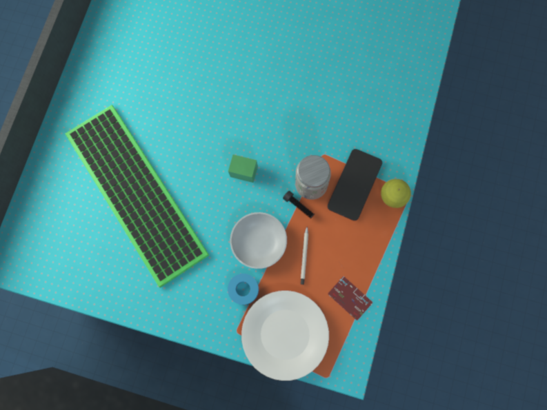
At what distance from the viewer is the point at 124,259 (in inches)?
46.54

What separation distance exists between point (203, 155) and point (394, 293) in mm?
886

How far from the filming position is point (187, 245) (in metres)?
1.170

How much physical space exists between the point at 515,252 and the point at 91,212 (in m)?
1.377

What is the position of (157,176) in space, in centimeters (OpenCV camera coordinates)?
(-26.7, -6.5, 120.6)

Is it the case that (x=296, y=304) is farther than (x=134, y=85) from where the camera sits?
No

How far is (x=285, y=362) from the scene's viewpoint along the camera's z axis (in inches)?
44.04

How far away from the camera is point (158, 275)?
115.5 cm

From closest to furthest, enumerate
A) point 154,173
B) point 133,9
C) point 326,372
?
point 326,372
point 154,173
point 133,9

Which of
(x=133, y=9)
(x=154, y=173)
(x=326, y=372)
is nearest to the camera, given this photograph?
(x=326, y=372)

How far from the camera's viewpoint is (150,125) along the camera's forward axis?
124.8cm

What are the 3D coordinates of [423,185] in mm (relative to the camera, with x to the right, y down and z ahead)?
(526, -68, 1840)

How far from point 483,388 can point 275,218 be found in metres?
1.027

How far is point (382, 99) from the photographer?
4.080ft

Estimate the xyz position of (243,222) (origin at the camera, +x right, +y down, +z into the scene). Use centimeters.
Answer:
(-6.8, 4.0, 117.2)

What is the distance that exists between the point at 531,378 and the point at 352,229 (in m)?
0.976

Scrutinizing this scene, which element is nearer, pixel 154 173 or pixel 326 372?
pixel 326 372

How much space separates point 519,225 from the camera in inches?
70.86

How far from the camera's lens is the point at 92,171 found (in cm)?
121.4

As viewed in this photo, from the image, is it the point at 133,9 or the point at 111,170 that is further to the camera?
the point at 133,9

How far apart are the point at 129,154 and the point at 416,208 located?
1.039m

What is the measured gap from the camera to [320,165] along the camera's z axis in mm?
1091

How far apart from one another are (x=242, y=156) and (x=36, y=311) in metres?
1.071
